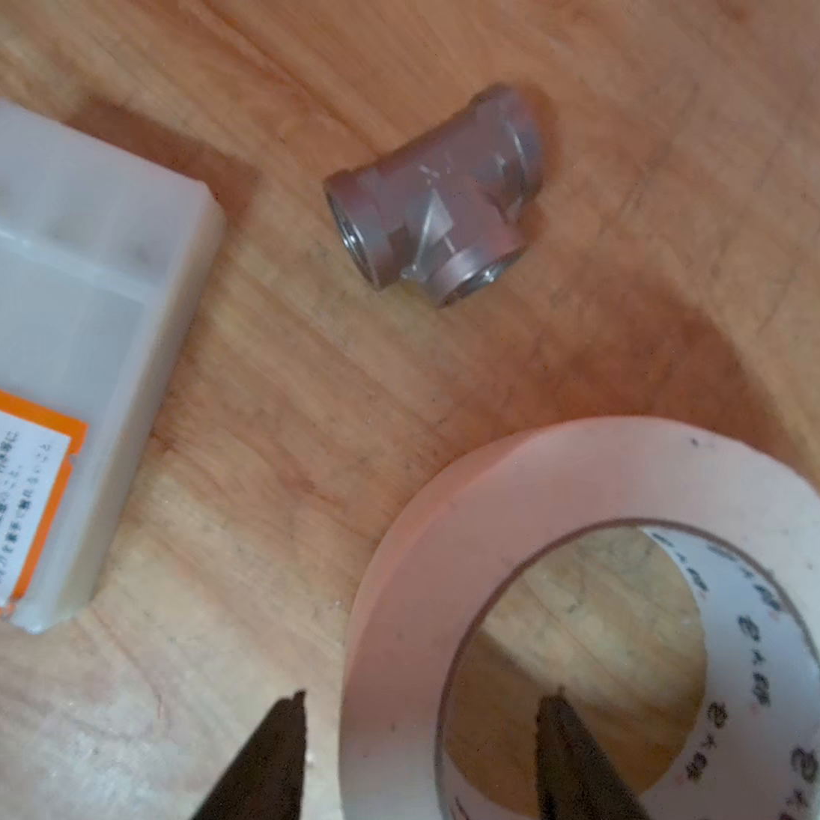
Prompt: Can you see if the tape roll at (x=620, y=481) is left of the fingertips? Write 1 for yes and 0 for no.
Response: 0

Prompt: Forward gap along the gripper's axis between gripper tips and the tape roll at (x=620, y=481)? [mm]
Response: Approx. 22 millimeters.

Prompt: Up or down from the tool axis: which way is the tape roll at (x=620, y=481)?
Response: Up.

